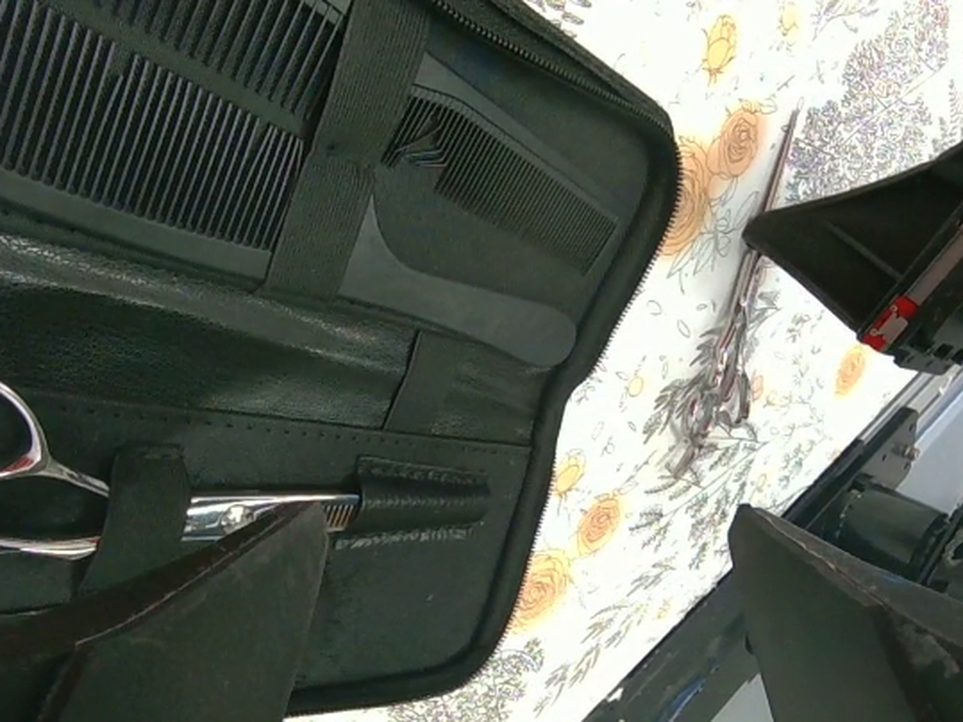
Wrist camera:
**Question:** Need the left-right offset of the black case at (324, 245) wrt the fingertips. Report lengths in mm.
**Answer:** From here, 51 mm to the left.

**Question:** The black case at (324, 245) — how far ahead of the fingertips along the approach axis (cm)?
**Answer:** Roughly 6.4 cm ahead of the tips.

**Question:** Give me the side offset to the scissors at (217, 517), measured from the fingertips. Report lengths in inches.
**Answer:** Something like 3.1 in to the left.

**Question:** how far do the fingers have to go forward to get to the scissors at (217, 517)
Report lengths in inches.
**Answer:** Looks like 0.6 in.

